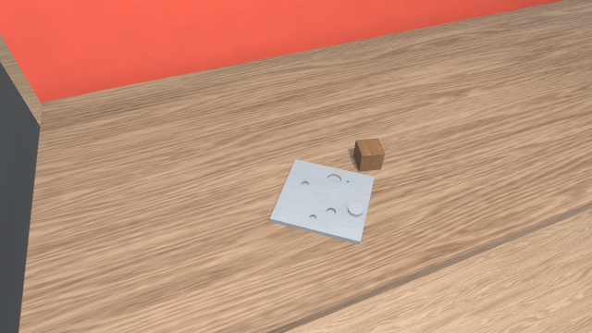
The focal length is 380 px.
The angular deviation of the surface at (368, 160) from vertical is 0°.
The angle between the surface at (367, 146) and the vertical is 90°.
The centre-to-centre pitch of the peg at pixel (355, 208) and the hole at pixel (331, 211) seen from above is 4 cm.
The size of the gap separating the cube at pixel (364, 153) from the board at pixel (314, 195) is 1 cm.
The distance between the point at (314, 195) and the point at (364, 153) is 12 cm.
